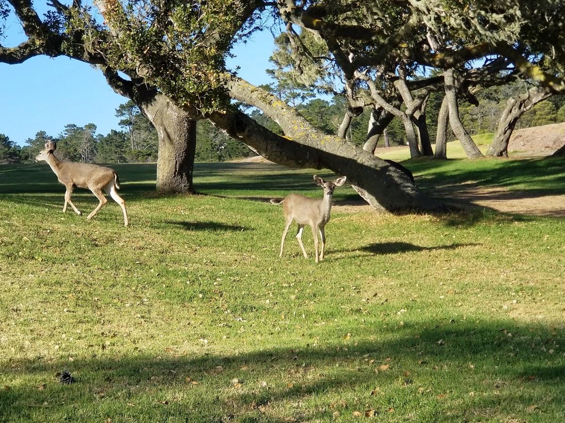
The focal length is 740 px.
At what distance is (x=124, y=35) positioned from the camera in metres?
17.9

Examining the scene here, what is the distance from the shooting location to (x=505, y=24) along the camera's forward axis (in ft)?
63.4

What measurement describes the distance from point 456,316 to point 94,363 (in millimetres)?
5533

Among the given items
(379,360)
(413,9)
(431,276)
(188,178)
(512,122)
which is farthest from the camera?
(512,122)

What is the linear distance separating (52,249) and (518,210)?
628 inches

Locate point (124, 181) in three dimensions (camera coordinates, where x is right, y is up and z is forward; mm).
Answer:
(-8217, 1555, 38302)

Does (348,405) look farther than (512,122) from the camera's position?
No

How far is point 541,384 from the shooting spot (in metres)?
7.56

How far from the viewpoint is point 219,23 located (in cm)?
1779

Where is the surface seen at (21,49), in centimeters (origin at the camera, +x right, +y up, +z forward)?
(-884, 549, 2492)

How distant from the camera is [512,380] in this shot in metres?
7.76

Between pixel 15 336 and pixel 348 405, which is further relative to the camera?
pixel 15 336

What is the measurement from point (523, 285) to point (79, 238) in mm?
8965

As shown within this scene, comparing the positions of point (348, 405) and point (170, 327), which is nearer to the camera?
point (348, 405)

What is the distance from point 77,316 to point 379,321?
175 inches

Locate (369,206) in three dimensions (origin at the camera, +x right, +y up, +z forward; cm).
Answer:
(293, 17, 2475)

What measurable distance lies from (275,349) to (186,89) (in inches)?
396

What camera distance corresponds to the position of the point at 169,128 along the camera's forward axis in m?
25.5

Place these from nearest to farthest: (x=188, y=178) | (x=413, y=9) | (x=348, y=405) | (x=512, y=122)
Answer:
(x=348, y=405), (x=413, y=9), (x=188, y=178), (x=512, y=122)

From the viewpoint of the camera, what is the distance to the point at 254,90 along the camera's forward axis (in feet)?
68.3

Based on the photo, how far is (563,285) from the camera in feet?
45.0

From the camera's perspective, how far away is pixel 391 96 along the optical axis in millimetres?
44659

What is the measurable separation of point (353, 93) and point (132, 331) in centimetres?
3076
